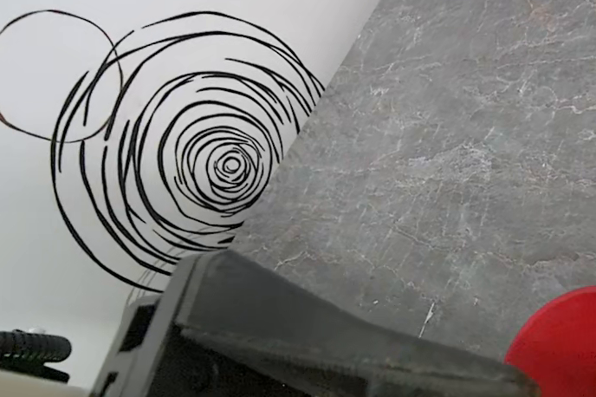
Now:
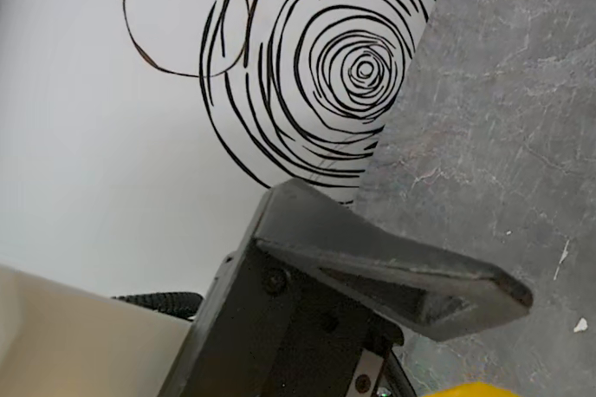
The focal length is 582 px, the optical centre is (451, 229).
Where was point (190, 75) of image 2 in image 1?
[41, 137]
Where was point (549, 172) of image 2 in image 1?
[416, 248]
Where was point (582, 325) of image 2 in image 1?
hidden
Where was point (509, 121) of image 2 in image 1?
[379, 209]
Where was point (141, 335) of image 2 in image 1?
moved
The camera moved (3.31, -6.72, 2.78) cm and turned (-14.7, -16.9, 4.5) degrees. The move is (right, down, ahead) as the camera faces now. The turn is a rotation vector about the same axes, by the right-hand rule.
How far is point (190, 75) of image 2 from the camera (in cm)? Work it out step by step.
Match in image 1: (41, 137)
Lens distortion: small, but non-square pixels can throw off triangulation
Estimated depth: about 60.5 cm
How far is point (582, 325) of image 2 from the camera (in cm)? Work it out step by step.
Match in image 1: hidden, so can't triangulate
Estimated depth: about 34.8 cm
